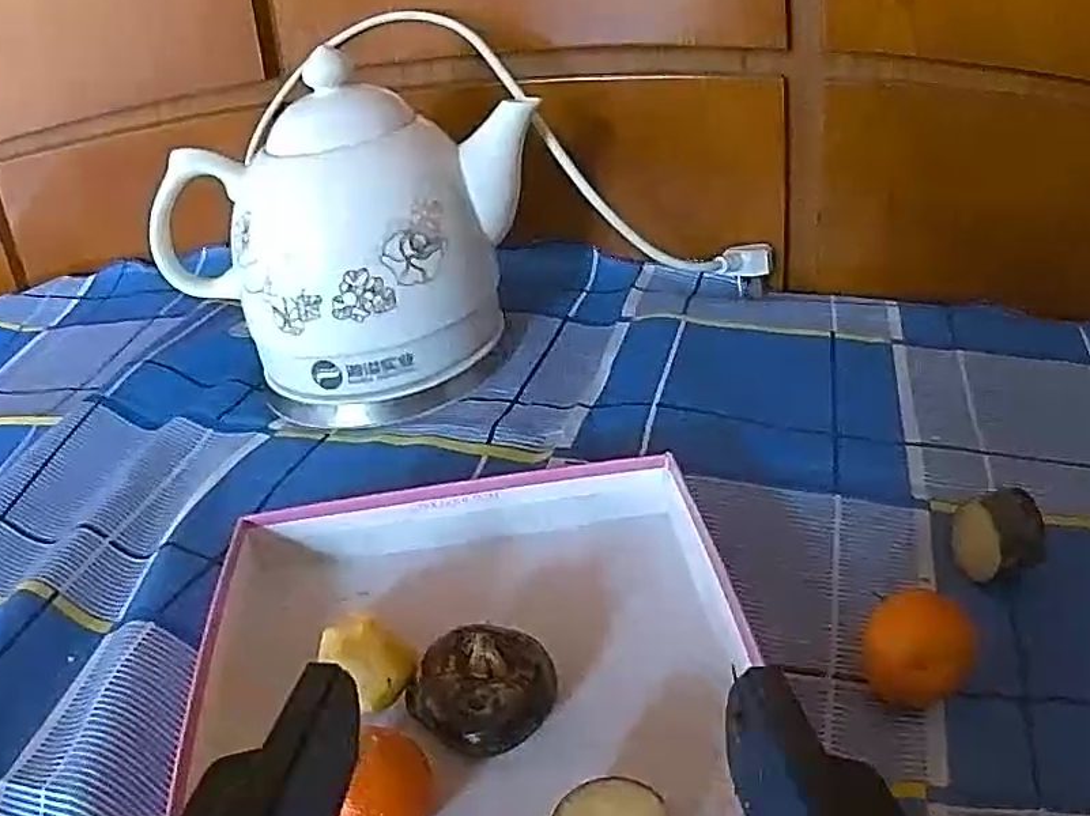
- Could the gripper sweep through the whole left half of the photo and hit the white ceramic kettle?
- yes
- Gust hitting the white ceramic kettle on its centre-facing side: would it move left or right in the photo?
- left
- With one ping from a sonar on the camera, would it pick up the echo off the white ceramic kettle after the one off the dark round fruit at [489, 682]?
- yes
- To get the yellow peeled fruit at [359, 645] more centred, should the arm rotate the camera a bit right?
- no
